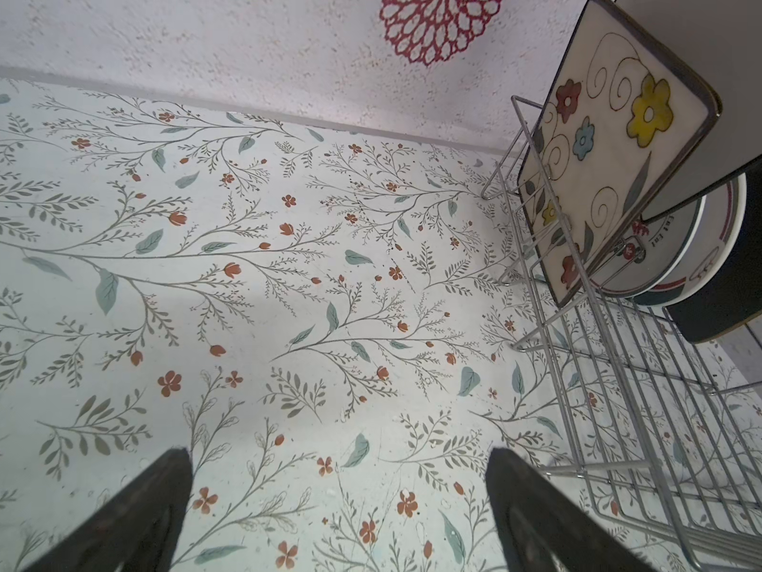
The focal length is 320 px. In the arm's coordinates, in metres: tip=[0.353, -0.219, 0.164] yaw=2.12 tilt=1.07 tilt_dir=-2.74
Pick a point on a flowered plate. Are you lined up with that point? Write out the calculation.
Flowered plate: pixel (631, 110)
Going straight down, the gripper lands at: (274, 494)
Gap right in the picture ≈ 0.241 m
Gap up in the picture ≈ 0.243 m
Picture right, in the arm's axes = (cos(yaw), sin(yaw)) = (cos(2.12), sin(2.12)) = (-0.522, 0.853)
Picture up, in the arm's axes = (-sin(yaw), cos(yaw)) = (-0.853, -0.522)
Move = gap right × picture right + gap up × picture up = 0.241 × (-0.522, 0.853) + 0.243 × (-0.853, -0.522) = (-0.333, 0.079) m
New position = tip + move = (0.353, -0.219) + (-0.333, 0.079) = (0.020, -0.140) m
Length of the move = √((-0.333)² + 0.079²) = 0.342 m
Lined up (within 0.02 m)? 0.342 ≥ 0.02, so no
